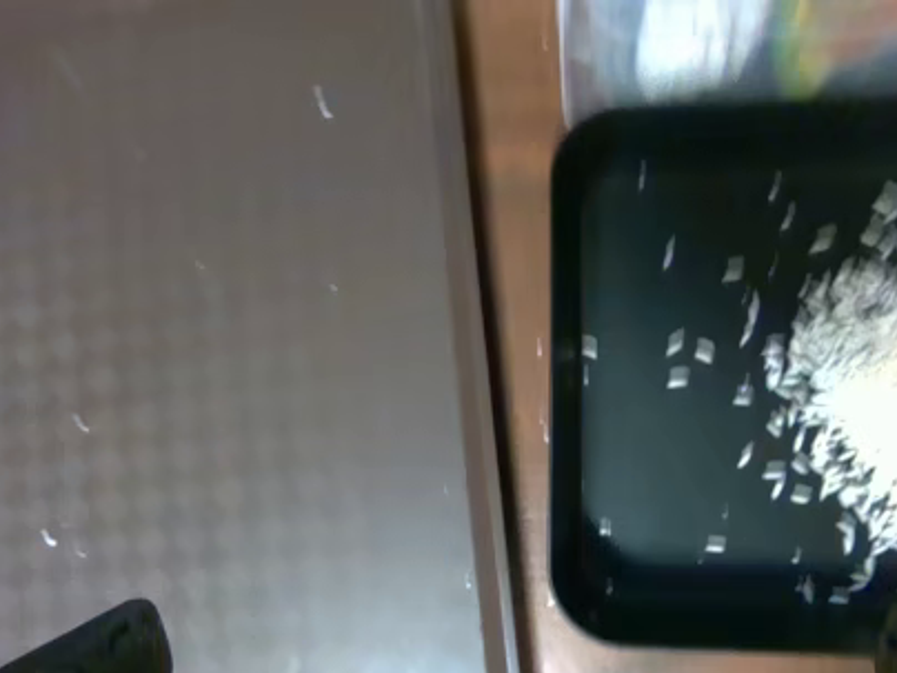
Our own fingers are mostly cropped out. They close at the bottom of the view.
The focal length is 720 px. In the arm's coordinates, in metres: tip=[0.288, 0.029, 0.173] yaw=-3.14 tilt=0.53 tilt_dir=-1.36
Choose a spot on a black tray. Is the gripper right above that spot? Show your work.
Black tray: at (664, 169)
Going straight down, the gripper lands at: (566, 530)
Offset right in the picture ≈ 0.038 m
Offset up in the picture ≈ 0.140 m
Picture right, in the arm's axes = (cos(yaw), sin(yaw)) = (cos(-3.14), sin(-3.14)) = (-1.000, -0.002)
Picture up, in the arm's axes = (-sin(yaw), cos(yaw)) = (0.002, -1.000)
Move = offset right * picture right + offset up * picture up = 0.038 * (-1.000, -0.002) + 0.140 * (0.002, -1.000) = (-0.038, -0.140) m
Goal = tip + move = (0.288, 0.029) + (-0.038, -0.140) = (0.250, -0.111) m
Length of the move = sqrt((-0.038)^2 + (-0.140)^2) = 0.145 m
Lined up (within 0.02 m)? 0.145 >= 0.02, so no
